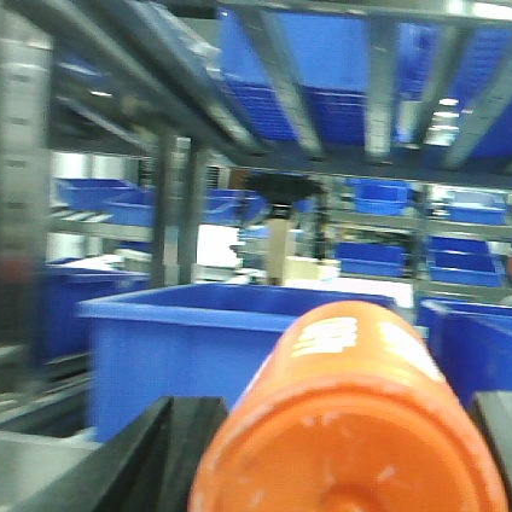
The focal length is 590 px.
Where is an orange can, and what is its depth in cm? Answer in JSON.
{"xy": [349, 484], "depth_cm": 8.5}
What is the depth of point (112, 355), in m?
0.65
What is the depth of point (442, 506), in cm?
8.2
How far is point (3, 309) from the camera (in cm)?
68.8
